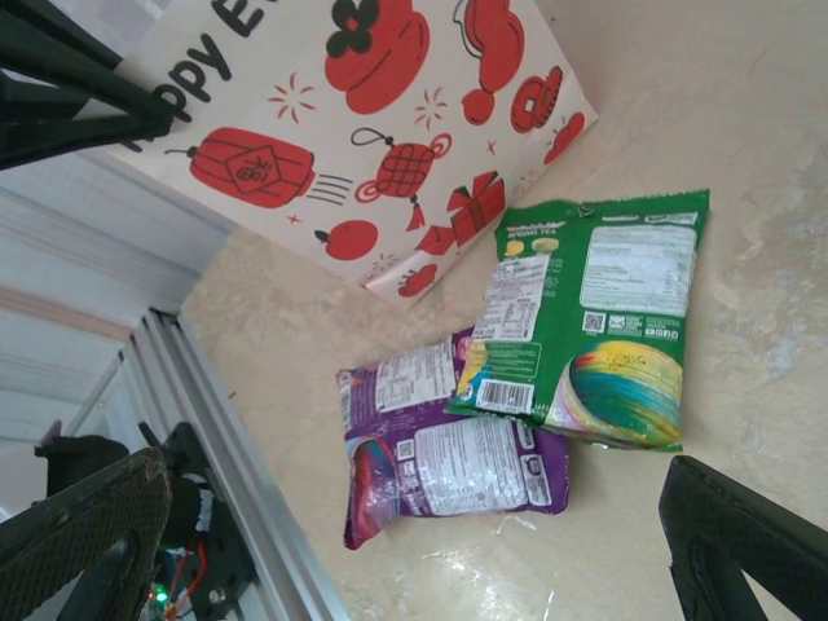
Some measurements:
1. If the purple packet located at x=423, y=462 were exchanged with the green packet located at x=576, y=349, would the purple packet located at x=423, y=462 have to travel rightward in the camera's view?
yes
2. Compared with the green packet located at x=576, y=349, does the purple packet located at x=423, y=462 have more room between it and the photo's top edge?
yes
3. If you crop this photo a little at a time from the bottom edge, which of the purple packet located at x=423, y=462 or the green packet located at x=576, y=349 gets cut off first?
the purple packet
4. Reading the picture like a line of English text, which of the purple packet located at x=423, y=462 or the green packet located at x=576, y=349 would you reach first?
the purple packet
